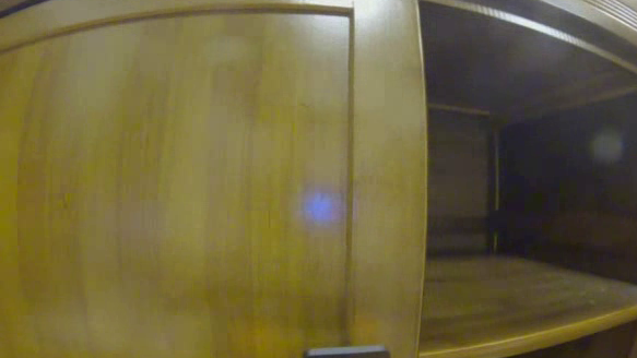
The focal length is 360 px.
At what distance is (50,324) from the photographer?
12.7cm

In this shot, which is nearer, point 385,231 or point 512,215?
point 385,231

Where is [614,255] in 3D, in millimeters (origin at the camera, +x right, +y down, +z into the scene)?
(317, 79, 266)

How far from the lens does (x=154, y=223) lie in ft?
0.47

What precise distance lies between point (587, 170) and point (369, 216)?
34.9 cm

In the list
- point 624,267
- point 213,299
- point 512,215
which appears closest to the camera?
point 213,299

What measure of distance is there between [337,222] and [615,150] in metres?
0.35

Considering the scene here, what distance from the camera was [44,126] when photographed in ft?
0.45

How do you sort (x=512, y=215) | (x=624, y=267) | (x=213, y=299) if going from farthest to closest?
(x=512, y=215)
(x=624, y=267)
(x=213, y=299)

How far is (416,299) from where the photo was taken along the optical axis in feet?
0.49

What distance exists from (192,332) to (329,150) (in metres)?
0.11

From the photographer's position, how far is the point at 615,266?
10.21 inches

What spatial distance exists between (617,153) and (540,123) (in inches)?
6.02

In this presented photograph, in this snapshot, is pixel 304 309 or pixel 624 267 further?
pixel 624 267

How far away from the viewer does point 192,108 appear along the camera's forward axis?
0.489ft

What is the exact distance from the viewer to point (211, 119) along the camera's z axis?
5.91 inches

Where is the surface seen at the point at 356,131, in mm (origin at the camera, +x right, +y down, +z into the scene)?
(17, -24, 155)

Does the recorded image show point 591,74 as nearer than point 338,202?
No

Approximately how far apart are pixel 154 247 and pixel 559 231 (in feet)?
1.46

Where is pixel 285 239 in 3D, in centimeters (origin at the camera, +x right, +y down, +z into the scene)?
(-1.4, 3.0, 14.9)

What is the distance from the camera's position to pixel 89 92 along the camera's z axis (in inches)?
5.58

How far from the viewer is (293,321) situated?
0.15 metres

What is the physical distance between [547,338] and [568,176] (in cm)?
29.8
